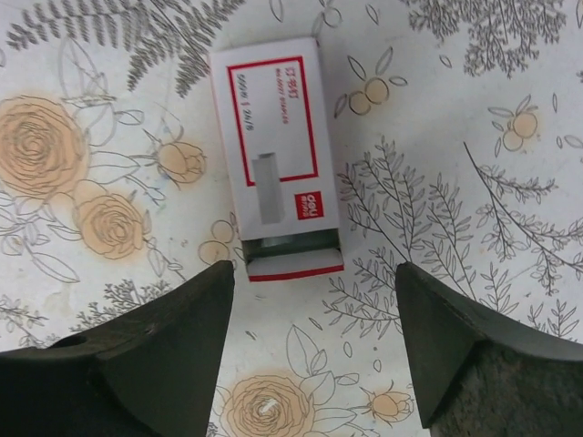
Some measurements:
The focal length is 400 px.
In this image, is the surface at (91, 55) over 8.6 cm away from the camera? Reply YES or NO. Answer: YES
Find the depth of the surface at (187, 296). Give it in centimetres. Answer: 10.7 cm
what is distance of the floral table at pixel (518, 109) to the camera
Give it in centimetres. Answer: 14.9 cm
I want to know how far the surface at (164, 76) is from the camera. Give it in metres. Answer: 0.152 m
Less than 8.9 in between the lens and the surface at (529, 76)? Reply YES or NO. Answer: YES
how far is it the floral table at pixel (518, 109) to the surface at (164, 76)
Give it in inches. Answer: 5.4 in
